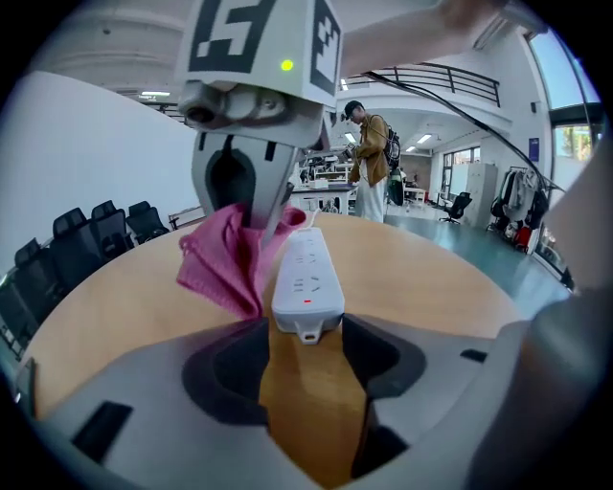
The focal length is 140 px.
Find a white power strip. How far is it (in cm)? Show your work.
Location: (306, 278)
Endpoints: (273, 298), (337, 276)
Size in pixels = sqrt((337 - 273)^2 + (298 - 276)^2) = 68 px
Physical size ≈ 4.9 cm
Depth = focal length * physical size / size in pixels = 140 * 4.9 / 68 = 10.1 cm
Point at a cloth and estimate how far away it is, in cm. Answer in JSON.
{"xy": [226, 264], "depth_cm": 10.6}
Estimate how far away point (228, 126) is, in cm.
9.9
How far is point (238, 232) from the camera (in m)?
0.116
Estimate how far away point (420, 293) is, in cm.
13.5
